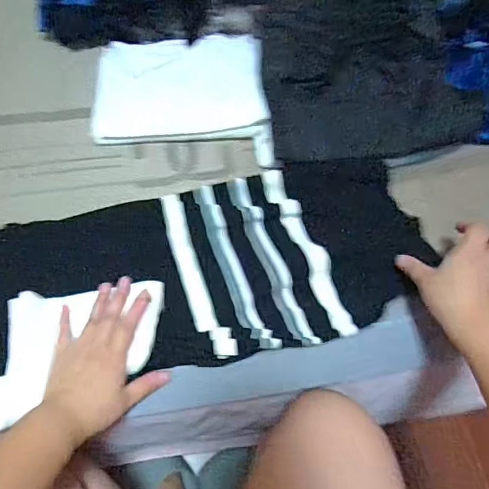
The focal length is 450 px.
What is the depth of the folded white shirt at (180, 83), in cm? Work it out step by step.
Endpoints: (90, 114), (268, 106)
Physical size ≈ 27.4 cm
Size in pixels = √((268 - 90)² + (114 - 106)²) = 178 px
Distance from the camera = focal length × physical size / size in pixels = 450 × 27.4 / 178 = 69.3 cm
